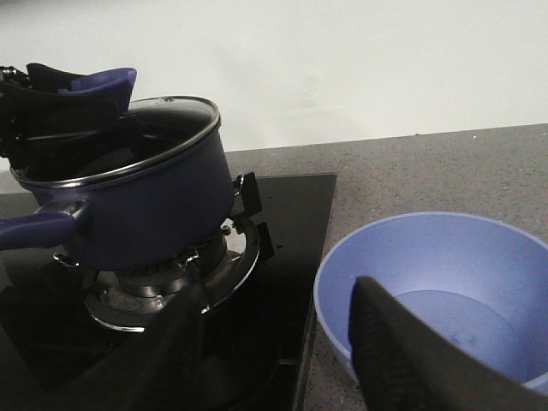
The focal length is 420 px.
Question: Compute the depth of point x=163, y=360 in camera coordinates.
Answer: 0.079 meters

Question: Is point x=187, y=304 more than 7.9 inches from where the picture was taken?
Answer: No

